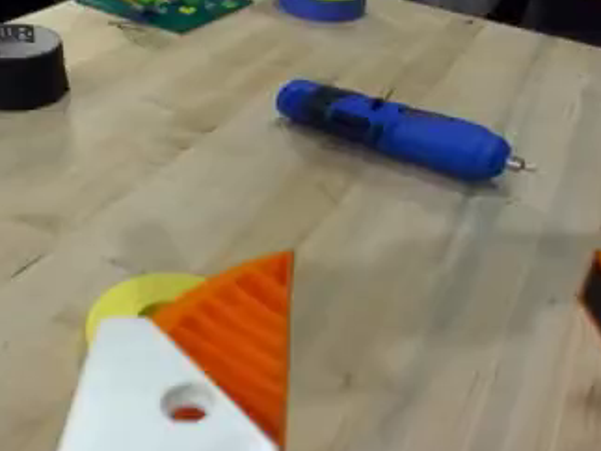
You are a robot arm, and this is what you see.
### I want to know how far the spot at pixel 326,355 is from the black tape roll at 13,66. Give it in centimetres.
Roughly 36.8 centimetres.

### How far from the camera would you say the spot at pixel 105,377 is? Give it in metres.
Around 0.134 metres.

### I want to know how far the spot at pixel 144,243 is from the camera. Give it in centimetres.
Maybe 44.9 centimetres.

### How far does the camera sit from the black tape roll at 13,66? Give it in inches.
The depth is 21.9 inches.

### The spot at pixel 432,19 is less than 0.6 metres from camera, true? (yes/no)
No

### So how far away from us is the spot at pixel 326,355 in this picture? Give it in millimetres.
I'd estimate 386 millimetres.

